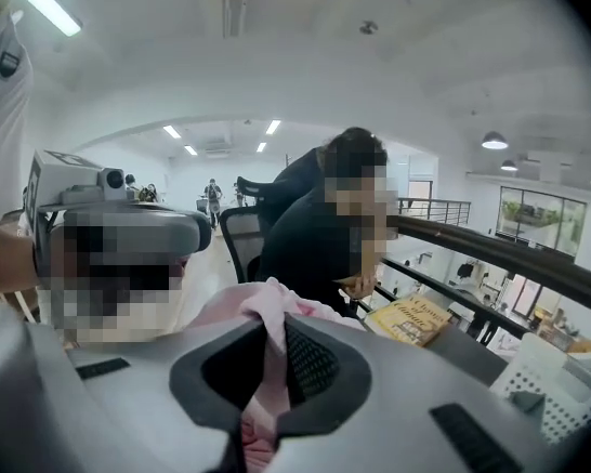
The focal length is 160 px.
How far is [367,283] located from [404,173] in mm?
4937

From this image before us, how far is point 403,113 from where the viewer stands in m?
2.394

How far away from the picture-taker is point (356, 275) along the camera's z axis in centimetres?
54.6

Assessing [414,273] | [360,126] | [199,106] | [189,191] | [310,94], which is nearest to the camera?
[414,273]

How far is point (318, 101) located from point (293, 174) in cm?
196.4

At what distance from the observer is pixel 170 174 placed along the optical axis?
4490mm

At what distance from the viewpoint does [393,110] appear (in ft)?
7.646

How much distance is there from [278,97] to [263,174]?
12.969 ft

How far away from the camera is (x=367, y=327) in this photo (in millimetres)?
415

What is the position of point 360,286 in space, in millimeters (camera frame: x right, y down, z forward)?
(238, 178, 560)

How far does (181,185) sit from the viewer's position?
4.748 meters

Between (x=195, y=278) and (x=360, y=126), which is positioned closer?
(x=195, y=278)

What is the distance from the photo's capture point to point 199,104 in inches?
58.16

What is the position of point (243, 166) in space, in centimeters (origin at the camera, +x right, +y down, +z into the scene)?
(-185.6, -254.8, 536.8)

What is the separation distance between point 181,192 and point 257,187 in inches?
222.80

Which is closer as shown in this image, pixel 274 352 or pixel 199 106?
pixel 274 352

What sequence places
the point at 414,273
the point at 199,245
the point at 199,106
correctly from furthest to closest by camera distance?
the point at 199,106 → the point at 414,273 → the point at 199,245

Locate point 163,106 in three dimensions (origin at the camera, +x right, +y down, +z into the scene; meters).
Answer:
(-1.604, -1.650, 1.308)

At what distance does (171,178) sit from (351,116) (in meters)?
5.707

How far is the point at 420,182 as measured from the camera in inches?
150.11

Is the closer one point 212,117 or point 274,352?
point 274,352

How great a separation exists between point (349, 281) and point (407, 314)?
0.220 metres

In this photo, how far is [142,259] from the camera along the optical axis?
6.7 centimetres
